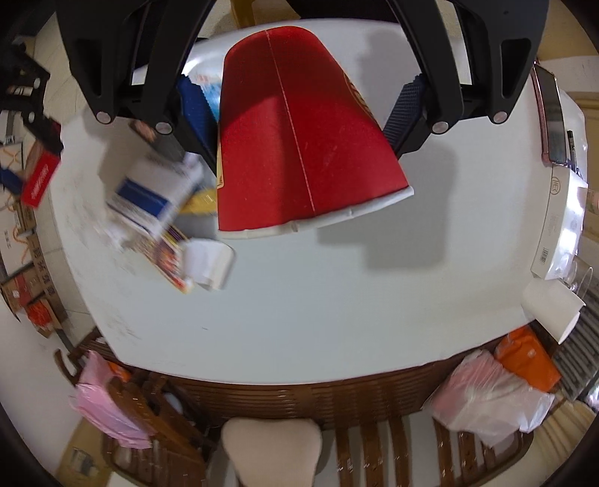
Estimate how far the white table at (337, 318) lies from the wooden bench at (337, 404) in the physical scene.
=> 0.678 m
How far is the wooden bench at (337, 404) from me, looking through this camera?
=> 0.676 m
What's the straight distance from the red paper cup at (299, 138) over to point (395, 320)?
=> 0.269 m
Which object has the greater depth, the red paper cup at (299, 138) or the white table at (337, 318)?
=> the white table
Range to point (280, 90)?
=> 0.070 m
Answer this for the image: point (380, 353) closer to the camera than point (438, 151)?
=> no
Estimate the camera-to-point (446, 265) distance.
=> 0.237 m
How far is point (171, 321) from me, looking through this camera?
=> 0.272 m
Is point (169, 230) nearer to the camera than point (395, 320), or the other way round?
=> point (169, 230)
